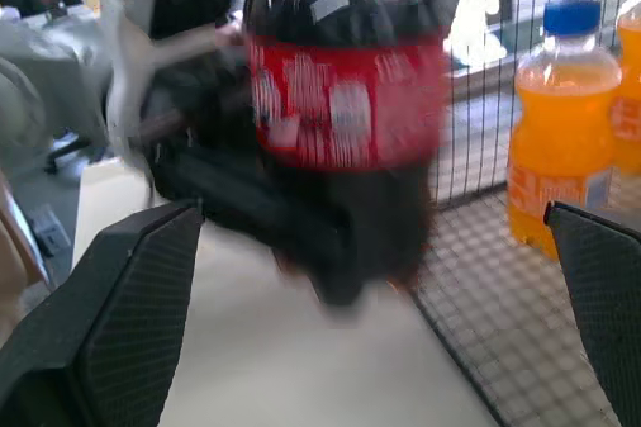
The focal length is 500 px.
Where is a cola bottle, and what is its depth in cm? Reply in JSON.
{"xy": [352, 4], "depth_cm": 12.2}
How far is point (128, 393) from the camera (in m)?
0.07
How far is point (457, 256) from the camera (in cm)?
35.0
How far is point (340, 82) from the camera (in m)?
0.13
